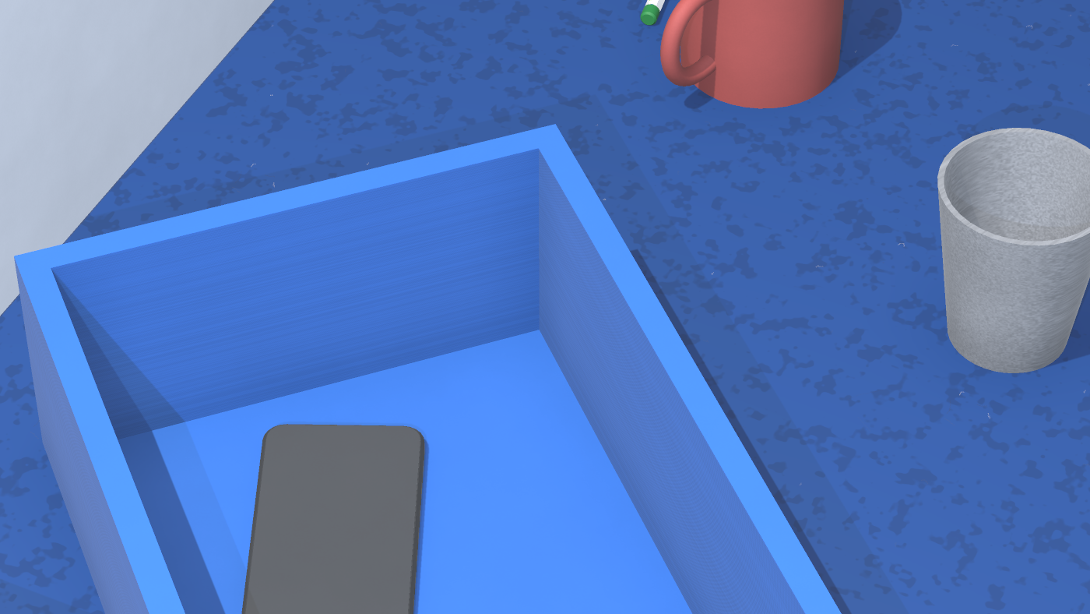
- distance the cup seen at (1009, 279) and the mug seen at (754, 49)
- 0.8 feet
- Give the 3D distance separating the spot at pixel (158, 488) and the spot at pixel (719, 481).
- 1.0 feet
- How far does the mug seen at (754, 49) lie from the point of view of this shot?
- 5.5 feet
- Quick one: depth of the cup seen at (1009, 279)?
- 5.0 feet
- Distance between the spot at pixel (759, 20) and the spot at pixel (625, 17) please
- 0.4 feet
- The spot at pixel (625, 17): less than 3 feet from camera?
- no
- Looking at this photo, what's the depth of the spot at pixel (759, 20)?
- 5.5 feet
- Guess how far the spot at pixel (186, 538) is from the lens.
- 4.9 feet
